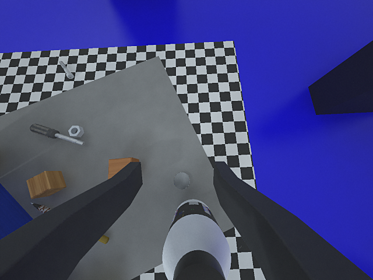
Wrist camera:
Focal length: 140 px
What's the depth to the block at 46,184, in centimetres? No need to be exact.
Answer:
17 cm
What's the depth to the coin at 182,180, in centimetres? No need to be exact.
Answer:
19 cm
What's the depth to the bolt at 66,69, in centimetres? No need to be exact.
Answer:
23 cm
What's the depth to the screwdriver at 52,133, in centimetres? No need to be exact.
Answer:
20 cm
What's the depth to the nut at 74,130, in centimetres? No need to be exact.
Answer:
21 cm
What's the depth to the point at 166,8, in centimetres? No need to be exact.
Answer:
140 cm
